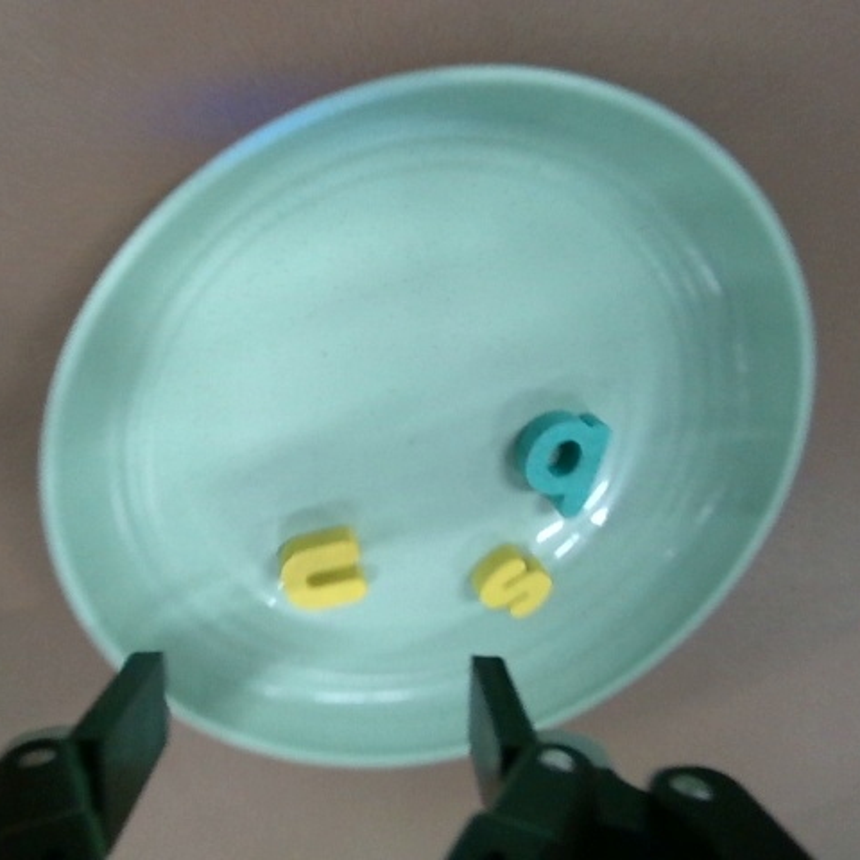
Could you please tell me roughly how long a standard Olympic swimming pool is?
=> A standard Olympic swimming pool is 50 metres long.
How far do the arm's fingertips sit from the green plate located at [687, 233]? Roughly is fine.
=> ~0.14 m
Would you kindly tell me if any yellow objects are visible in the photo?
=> Yes, there are.
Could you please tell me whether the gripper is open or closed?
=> It is open.
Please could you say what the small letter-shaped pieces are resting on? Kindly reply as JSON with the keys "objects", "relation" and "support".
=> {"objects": "letter-shaped pieces", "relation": "on", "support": "plate"}
